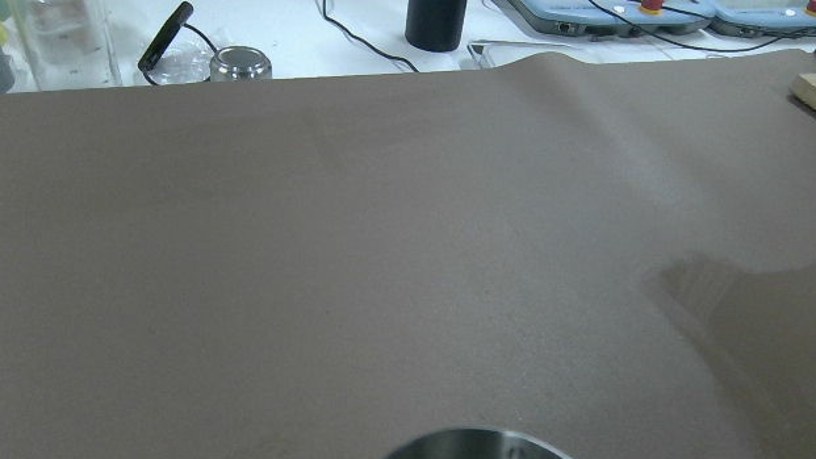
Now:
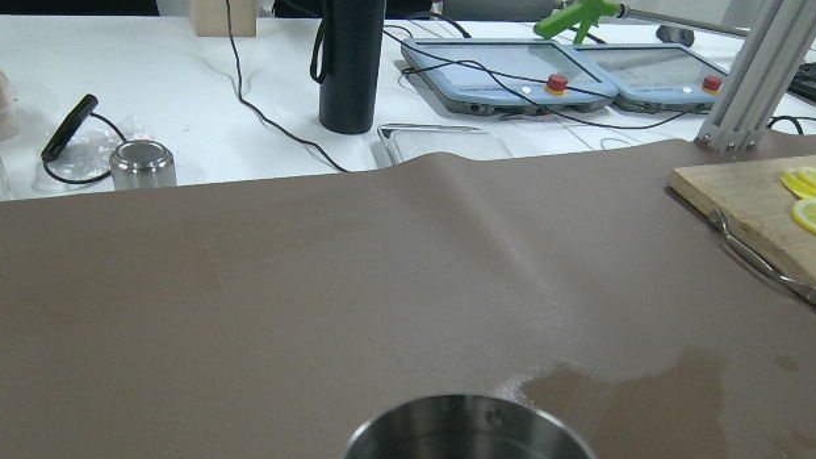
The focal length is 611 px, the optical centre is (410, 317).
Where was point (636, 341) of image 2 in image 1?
[775, 237]
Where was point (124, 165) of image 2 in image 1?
[224, 68]
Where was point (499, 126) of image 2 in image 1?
[592, 46]
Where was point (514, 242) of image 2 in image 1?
[637, 140]
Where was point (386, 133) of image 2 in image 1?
[478, 49]
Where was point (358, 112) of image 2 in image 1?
[446, 29]
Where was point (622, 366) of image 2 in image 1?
[763, 259]
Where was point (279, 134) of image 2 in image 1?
[366, 50]
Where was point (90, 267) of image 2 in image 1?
[217, 148]
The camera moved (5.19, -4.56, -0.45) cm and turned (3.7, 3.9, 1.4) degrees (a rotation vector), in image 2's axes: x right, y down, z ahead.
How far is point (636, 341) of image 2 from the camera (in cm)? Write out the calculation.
Match in image 1: (775, 237)
Lens distortion: small
With the camera's turn undone = (775, 237) rotated by (-3.7, -3.9, -1.4) degrees = (717, 271)
Disparity in x = 717 − 636 = 81 px
Pixels from centre = 717 − 410 = 307 px
Depth = (focal length × move right − pixels from centre × move ahead) ÷ disparity = (611 × 5.19 − 307 × (-0.45)) ÷ 81 = (3171.09 − (-138.15)) ÷ 81 = 3309.24 ÷ 81 = 40.9 cm
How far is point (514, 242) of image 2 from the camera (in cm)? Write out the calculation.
Match in image 1: (637, 140)
Lens distortion: small
With the camera's turn undone = (637, 140) rotated by (-3.7, -3.9, -1.4) degrees = (584, 181)
Disparity in x = 584 − 514 = 70 px
Pixels from centre = 584 − 410 = 174 px
Depth = (focal length × move right − pixels from centre × move ahead) ÷ disparity = (611 × 5.19 − 174 × (-0.45)) ÷ 70 = (3171.09 − (-78.3)) ÷ 70 = 3249.39 ÷ 70 = 46.4 cm
